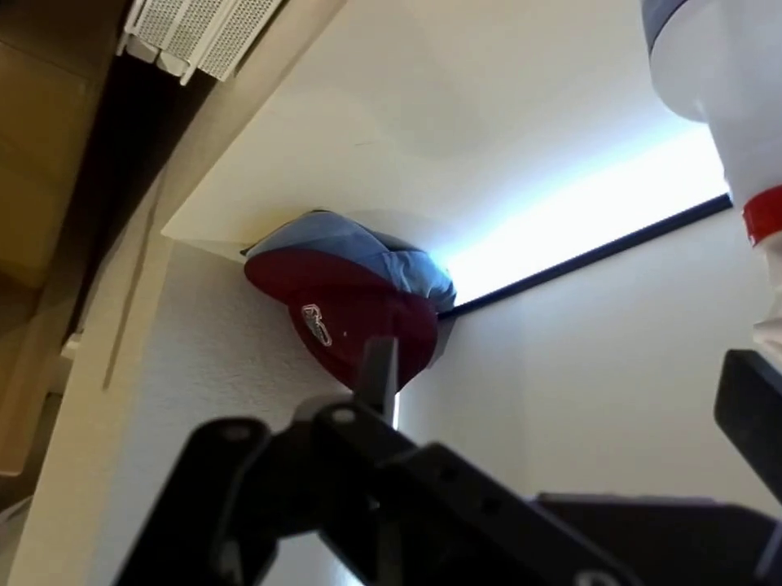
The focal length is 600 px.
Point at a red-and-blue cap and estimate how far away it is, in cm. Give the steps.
Position in the image: (347, 300)
Edge pixels: (297, 218), (425, 367)
Apparent span = sqrt((425 - 297)^2 + (367 - 218)^2) = 196 px
Actual span ≈ 25.9 cm
Distance from the camera = focal length * actual span / apparent span = 600 * 25.9 / 196 = 79.3 cm
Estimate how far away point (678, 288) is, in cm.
58.5
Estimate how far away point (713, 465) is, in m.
0.504
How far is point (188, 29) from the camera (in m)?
0.679
